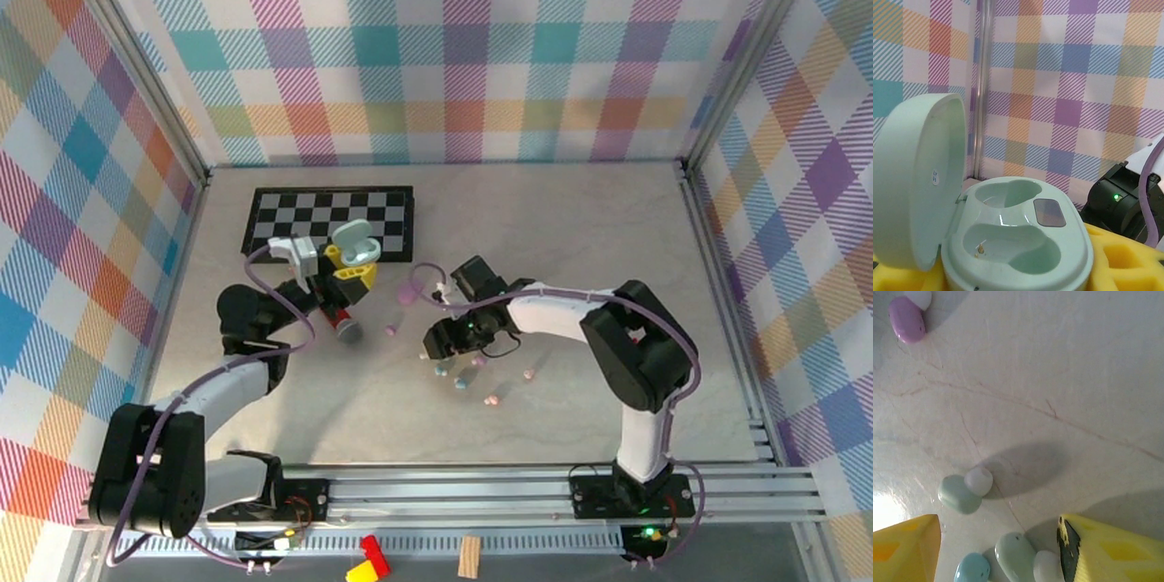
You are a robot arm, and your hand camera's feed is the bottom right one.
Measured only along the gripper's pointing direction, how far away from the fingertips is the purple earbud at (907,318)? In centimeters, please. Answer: Around 5.3 cm forward.
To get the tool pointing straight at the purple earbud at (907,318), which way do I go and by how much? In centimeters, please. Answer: You'd go 4.2 cm to the left and 7.3 cm up.
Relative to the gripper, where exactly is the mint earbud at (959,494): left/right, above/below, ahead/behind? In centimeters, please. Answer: Move the gripper 1.7 cm to the left, 0.5 cm up and 1.3 cm forward.
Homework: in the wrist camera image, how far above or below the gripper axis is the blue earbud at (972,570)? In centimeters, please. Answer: A correction of 3.0 cm down.
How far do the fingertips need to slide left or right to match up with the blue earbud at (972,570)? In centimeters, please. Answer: Just about 1.2 cm to the left.
